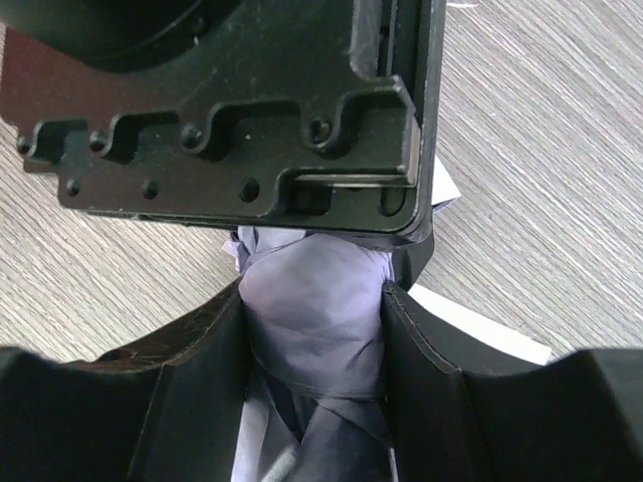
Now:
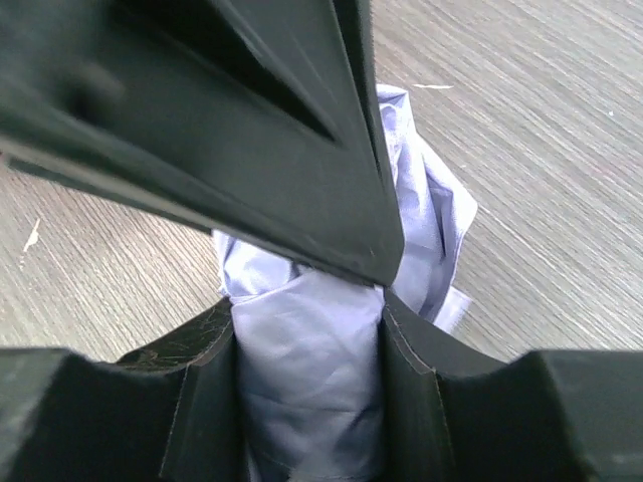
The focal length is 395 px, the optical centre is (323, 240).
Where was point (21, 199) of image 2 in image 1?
out of view
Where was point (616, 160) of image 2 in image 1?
out of view
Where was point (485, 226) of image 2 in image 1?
[519, 188]
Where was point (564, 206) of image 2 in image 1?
[603, 160]
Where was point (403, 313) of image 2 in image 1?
on the gripper
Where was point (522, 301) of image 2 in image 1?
[559, 274]
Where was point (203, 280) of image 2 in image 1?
[181, 278]
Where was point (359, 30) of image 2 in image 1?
moved
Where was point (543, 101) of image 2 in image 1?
[583, 26]
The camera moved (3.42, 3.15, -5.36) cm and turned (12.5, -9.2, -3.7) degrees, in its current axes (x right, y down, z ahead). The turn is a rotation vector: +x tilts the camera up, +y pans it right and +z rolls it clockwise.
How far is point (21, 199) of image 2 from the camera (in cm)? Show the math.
In image 1: out of view, so can't triangulate
Estimated depth ≈ 27.6 cm
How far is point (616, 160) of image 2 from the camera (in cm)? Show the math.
In image 1: out of view, so can't triangulate
Estimated depth ≈ 23.8 cm
